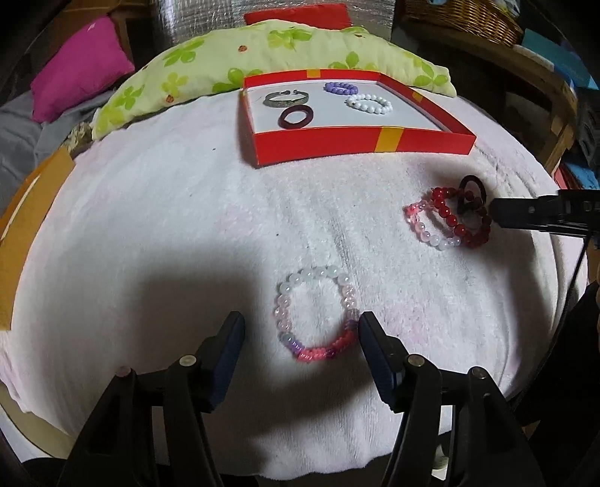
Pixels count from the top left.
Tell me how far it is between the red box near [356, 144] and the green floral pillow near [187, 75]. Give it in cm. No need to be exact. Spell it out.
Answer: thirty-eight centimetres
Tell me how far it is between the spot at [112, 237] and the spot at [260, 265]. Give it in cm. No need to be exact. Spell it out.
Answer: fifteen centimetres
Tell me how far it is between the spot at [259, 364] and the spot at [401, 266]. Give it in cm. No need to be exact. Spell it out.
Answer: ten centimetres
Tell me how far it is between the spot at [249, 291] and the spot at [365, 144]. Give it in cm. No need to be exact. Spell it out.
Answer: sixteen centimetres
